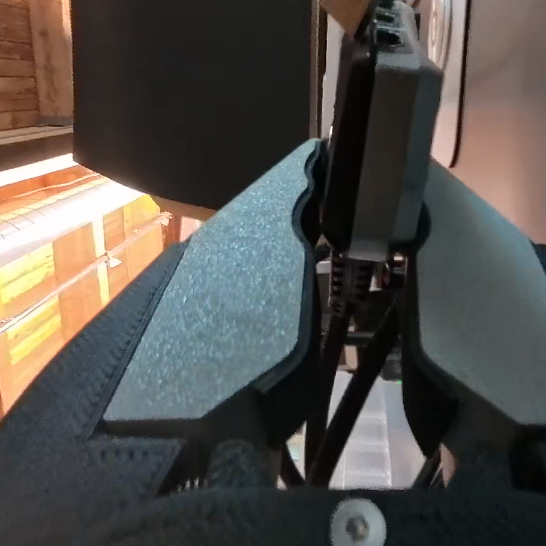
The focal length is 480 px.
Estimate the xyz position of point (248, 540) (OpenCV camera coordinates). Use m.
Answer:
(-0.002, 0.026, 0.056)

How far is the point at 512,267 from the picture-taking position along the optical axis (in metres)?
0.083

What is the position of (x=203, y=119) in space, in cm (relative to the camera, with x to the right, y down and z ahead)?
(-5.2, -12.4, 38.1)

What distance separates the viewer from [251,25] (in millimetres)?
323

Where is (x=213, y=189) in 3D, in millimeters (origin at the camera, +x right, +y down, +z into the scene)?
(-43, -70, 390)

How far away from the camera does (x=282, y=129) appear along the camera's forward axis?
328 millimetres

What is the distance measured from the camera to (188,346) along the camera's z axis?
80 millimetres

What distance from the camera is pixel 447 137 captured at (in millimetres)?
353

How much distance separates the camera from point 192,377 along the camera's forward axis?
0.249 ft

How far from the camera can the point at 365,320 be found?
0.123 m

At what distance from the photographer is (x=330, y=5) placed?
0.090 m

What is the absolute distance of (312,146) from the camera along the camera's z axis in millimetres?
121
